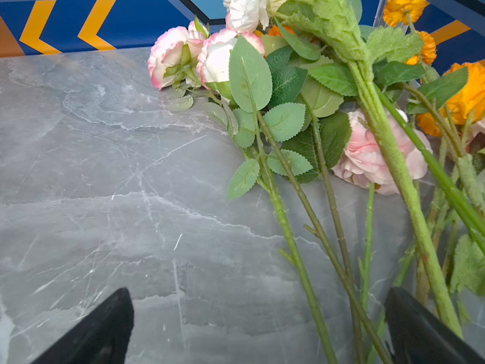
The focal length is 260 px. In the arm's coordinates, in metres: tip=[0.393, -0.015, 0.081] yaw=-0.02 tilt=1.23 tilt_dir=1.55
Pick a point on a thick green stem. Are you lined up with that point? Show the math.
Thick green stem: at (370, 95)
Where the gripper would land if lowered vertically: (256, 340)
Gap right in the picture ~ 0.083 m
Gap up in the picture ~ 0.127 m
Picture right, in the arm's axes = (cos(yaw), sin(yaw)) = (cos(-0.02), sin(-0.02)) = (1.000, -0.020)
Picture up, in the arm's axes = (-sin(yaw), cos(yaw)) = (0.020, 1.000)
Move = gap right * picture right + gap up * picture up = 0.083 * (1.000, -0.020) + 0.127 * (0.020, 1.000) = (0.086, 0.125) m
Target = tip + move = (0.393, -0.015) + (0.086, 0.125) = (0.479, 0.110) m
Distance to move = sqrt(0.086**2 + 0.125**2) = 0.152 m
Lined up (within 0.02 m)? 0.152 >= 0.02, so no
